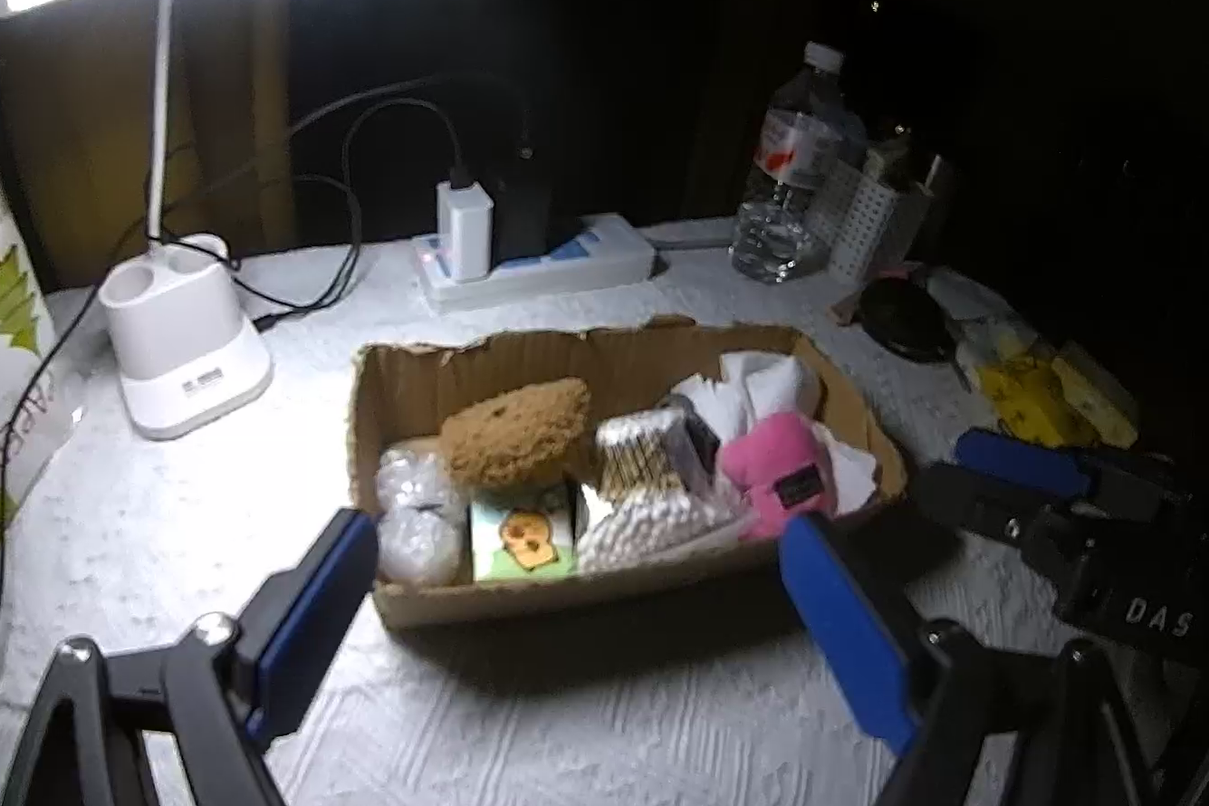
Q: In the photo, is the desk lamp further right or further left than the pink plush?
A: Left.
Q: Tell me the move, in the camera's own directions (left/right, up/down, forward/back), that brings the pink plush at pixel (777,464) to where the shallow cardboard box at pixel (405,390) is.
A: Left: 19.1 centimetres; up: 3.7 centimetres; forward: 1.2 centimetres.
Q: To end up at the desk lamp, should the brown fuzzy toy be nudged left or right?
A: Left.
